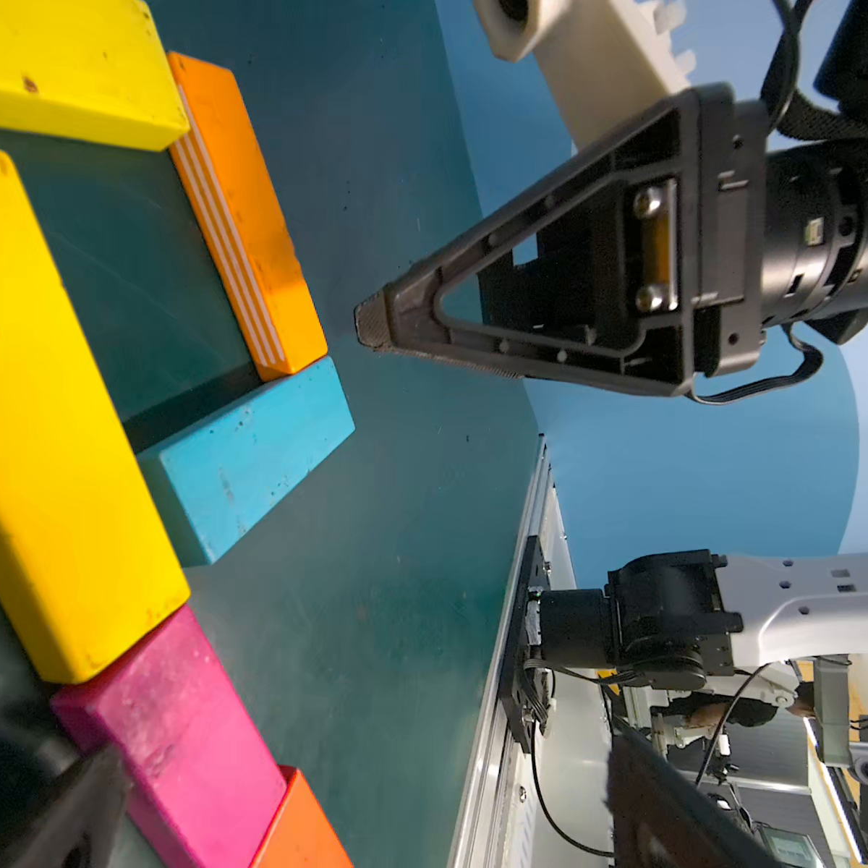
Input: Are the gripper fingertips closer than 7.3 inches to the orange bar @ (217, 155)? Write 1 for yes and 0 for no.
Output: 1
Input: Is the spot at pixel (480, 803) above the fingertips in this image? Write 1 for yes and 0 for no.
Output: 0
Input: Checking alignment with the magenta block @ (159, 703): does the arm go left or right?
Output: left
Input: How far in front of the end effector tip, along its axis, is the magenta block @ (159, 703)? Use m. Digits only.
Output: 0.007
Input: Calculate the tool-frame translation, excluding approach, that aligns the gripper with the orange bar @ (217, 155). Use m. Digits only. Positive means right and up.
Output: -0.042, 0.098
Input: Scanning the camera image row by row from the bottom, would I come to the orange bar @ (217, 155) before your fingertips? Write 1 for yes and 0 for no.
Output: 0
